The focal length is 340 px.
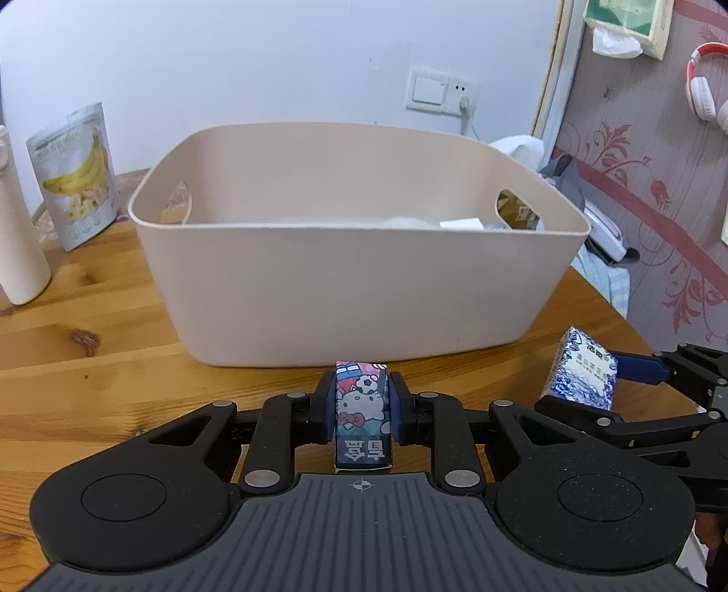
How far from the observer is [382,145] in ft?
1.030

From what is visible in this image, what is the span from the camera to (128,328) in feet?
0.753

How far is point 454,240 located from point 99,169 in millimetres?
416

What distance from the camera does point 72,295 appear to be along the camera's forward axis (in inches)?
9.58

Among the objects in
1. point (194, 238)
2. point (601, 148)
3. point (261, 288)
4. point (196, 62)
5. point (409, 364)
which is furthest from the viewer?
point (601, 148)

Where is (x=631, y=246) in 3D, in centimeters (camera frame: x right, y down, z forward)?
(60.6, -11.8, 58.1)

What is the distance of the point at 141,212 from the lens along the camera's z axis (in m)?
0.154

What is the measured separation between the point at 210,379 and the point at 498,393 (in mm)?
205

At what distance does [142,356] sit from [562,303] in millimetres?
399

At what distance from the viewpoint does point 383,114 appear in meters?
0.595

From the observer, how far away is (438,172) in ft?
1.120

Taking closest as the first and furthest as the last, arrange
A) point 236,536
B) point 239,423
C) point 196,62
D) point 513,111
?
point 236,536
point 239,423
point 196,62
point 513,111

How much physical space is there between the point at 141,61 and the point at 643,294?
1.073m

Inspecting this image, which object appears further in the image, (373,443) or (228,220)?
(228,220)

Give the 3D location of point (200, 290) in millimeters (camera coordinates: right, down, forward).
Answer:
(-80, -4, 156)

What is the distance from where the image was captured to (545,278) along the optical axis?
19.7cm

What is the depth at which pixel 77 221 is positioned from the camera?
286 millimetres

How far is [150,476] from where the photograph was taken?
0.054 m

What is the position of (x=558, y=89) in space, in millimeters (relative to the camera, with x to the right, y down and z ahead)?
(493, -526, 630)

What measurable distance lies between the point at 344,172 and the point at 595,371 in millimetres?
283

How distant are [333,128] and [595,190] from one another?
26.97 inches

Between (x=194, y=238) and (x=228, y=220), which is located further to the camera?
(x=228, y=220)
